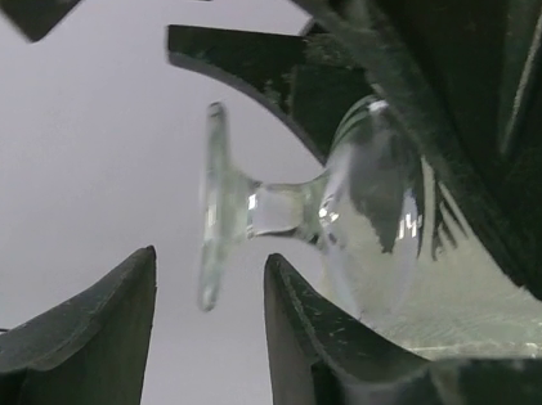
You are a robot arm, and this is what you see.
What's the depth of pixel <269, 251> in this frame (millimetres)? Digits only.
776
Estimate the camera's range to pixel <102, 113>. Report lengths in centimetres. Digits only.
66
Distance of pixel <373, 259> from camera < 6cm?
No
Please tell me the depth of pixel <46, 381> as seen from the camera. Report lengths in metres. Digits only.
0.06
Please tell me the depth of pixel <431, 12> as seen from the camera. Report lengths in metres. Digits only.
0.10
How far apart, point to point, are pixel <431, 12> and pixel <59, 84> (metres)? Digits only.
0.62
